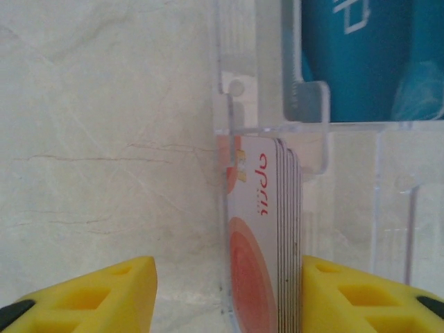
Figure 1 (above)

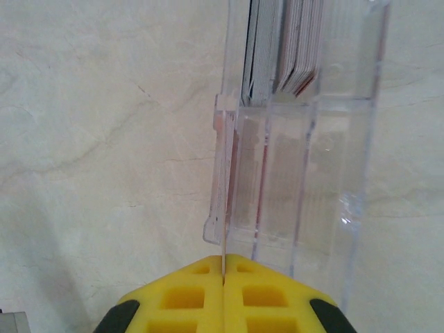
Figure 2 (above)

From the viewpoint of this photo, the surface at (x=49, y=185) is 12.5 inches away.
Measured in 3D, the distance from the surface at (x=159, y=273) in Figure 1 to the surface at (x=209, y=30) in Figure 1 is 4.7 inches.
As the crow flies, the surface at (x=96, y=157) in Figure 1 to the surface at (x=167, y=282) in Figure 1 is 2.8 inches.
